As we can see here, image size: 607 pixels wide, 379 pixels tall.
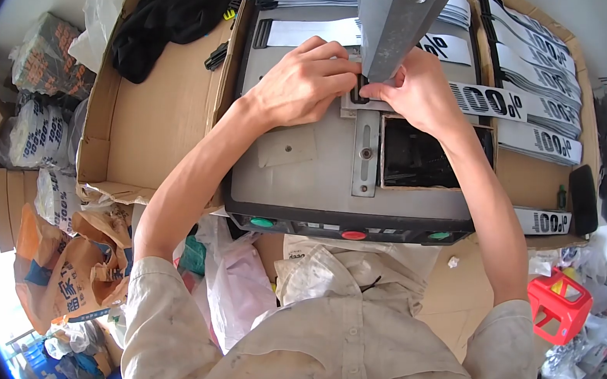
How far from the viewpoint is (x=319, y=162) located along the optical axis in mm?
309

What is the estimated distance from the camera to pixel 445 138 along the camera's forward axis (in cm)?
21.0

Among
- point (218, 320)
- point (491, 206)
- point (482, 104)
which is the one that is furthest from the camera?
point (218, 320)

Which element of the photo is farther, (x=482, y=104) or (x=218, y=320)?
(x=218, y=320)

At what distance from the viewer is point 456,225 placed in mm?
298

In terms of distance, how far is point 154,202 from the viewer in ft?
0.869

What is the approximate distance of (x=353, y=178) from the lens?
11.28 inches

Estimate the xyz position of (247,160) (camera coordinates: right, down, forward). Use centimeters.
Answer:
(-7.7, -3.9, 32.0)

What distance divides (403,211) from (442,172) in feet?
0.251

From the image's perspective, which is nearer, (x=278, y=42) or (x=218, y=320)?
(x=278, y=42)

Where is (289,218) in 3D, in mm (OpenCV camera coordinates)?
(-21, 43, 353)

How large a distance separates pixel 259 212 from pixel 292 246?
202 millimetres

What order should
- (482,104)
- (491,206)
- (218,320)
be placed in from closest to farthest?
(491,206) → (482,104) → (218,320)

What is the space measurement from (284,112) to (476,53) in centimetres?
34.6

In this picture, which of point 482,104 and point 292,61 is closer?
point 292,61

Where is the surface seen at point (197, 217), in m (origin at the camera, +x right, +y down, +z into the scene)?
(-0.145, 0.039, 0.299)

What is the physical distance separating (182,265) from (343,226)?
987 mm

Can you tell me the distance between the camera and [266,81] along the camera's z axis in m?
0.256

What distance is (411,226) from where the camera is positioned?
0.325m

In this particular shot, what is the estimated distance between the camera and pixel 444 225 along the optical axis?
301 millimetres

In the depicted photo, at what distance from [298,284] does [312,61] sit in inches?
15.93

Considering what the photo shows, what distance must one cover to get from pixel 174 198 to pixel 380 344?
33.2 centimetres

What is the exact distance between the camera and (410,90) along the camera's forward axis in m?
0.215
